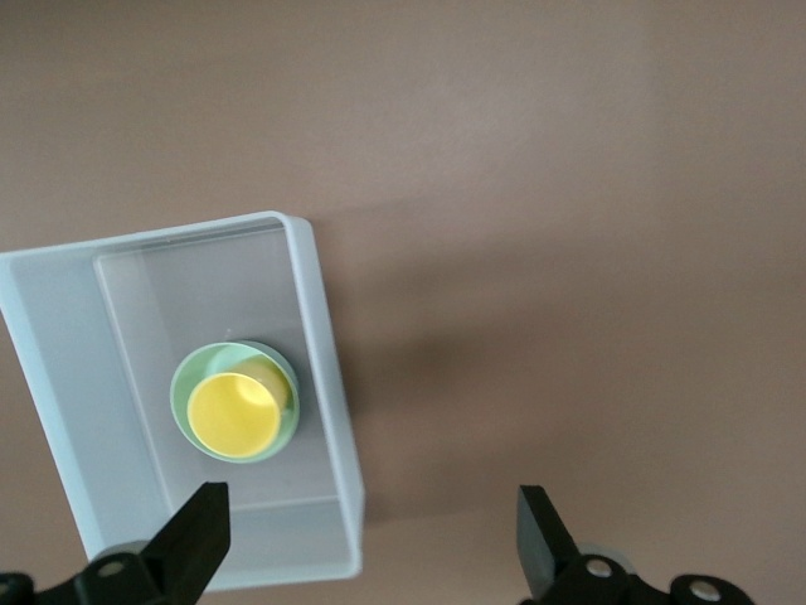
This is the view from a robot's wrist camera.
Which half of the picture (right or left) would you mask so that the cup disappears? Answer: left
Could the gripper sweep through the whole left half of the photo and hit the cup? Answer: yes
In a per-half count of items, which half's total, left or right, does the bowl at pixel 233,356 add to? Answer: left
